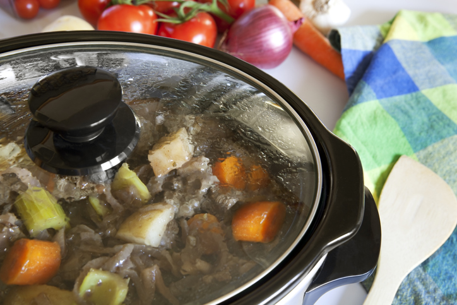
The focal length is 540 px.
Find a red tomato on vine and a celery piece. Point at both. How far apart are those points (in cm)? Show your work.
Red tomato on vine: pixel (192, 29), depth ≈ 60.1 cm
Celery piece: pixel (40, 211), depth ≈ 33.4 cm
Offset in the image plane ≈ 18.9 cm
Depth offset = 60.1 − 33.4 = 26.7 cm
Straight-line distance = √(offset in the image plane² + depth offset²) = √(18.9² + 26.7²) = 32.7 cm
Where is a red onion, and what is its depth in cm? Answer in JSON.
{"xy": [261, 36], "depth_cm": 58.7}
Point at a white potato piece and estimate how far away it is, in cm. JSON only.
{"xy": [146, 225], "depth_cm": 33.6}
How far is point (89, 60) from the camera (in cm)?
39.5
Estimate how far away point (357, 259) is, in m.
0.361
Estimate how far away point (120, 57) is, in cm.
39.7
